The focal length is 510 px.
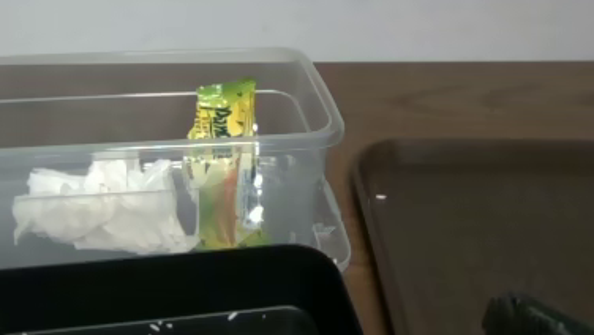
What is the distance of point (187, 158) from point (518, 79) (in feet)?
1.477

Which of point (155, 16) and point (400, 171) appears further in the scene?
point (155, 16)

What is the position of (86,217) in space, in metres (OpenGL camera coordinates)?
(-0.125, -0.030, -0.294)

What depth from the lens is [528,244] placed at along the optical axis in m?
0.369

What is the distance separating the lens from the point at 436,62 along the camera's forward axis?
0.623m

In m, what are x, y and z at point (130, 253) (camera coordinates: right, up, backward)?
(-0.104, -0.054, -0.314)

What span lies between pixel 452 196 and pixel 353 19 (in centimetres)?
26.4

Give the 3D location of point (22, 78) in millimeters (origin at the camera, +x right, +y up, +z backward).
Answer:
(-197, 64, -347)

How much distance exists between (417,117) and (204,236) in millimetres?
273

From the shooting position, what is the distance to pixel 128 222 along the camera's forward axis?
0.303 m

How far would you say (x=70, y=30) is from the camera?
1.795 ft

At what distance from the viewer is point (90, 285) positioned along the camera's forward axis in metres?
0.276

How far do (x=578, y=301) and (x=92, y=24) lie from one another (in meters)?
0.511

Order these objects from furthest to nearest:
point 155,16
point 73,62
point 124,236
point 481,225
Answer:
1. point 155,16
2. point 481,225
3. point 73,62
4. point 124,236

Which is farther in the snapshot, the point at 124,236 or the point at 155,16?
the point at 155,16

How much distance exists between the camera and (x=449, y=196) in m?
0.408

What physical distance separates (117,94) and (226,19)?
0.231 meters

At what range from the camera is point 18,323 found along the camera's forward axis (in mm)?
275

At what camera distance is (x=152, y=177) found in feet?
0.921

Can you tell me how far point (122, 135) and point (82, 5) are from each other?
23.3 cm

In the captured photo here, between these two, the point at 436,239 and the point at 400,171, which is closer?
the point at 436,239

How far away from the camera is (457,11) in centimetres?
59.3

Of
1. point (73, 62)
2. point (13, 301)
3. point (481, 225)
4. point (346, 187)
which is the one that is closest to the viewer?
point (13, 301)
